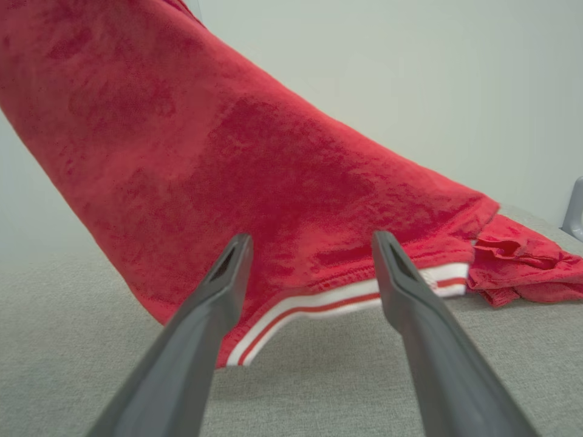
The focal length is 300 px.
What is the Euclidean distance between point (201, 317) and point (304, 411) in cm? A rough figure will do.
=> about 18 centimeters
From the camera's viewpoint, is point (304, 411) closer in than point (582, 296)? (Y/N)
=> Y
When you look at this photo, can you tell me which of the two, point (201, 317) or point (545, 54), is positioned farther away from the camera that took it?
=> point (545, 54)
What distance is point (351, 79) from the camera at in cm? A rough figure will do.
=> about 68 centimeters
Are the camera and point (417, 147) separated by more than 36 centimeters? (Y/N)
=> Y
Give me the range from the camera to point (534, 17). Report lengths in cm. A rough figure will do.
=> about 63 centimeters
Any idea how far point (582, 296) is from point (534, 17) in cm? A rough figure will do.
=> about 70 centimeters
Could you tell me how far apart point (417, 147) and point (545, 54) really are in cm? A rough figure will do.
=> about 36 centimeters
